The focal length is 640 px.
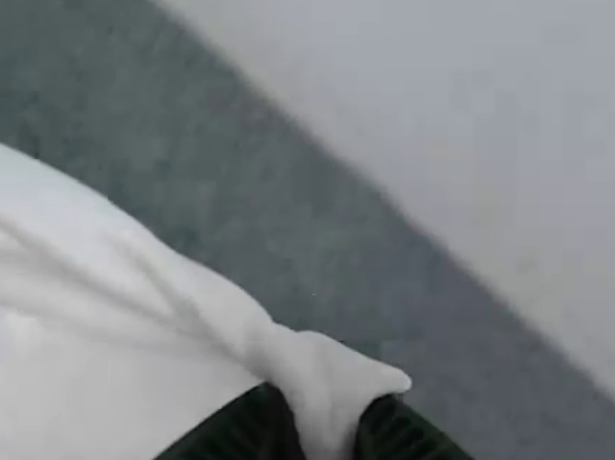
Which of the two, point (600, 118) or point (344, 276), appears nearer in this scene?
point (600, 118)

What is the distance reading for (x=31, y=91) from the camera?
407mm

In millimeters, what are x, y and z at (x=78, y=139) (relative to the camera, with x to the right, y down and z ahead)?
(-138, -54, 407)

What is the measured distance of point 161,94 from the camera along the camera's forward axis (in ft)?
1.49

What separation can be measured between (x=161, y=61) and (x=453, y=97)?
8.02 inches

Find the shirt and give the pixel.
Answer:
(46,358)

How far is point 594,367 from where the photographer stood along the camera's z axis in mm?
533

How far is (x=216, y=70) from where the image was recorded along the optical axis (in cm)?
48.6

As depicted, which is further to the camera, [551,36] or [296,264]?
[296,264]

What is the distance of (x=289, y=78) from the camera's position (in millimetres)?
489

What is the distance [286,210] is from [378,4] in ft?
0.49

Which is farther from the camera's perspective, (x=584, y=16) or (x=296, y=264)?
(x=296, y=264)

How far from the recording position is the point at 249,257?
434mm

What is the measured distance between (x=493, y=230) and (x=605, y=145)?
0.378ft

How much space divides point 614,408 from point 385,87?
1.201ft

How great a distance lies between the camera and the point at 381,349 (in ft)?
1.51

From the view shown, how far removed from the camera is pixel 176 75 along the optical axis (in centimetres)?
46.6

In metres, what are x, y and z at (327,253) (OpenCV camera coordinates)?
(0.015, 0.017, 0.469)

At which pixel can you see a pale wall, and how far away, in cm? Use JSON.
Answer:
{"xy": [584, 102], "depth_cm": 38.7}
